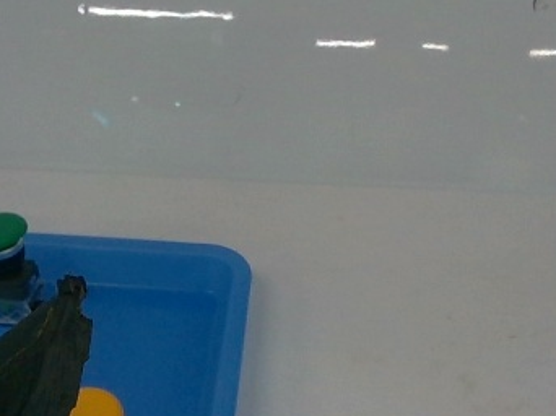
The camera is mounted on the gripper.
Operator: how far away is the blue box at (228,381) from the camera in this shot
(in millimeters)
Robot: 395mm
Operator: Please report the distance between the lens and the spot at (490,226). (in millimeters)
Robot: 598mm
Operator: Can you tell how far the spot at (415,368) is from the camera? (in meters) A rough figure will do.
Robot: 0.45m
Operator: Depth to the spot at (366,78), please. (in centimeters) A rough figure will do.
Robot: 64cm
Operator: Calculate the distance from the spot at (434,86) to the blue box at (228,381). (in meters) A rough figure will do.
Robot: 0.38m
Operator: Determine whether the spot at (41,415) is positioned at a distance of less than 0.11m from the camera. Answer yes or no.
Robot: yes
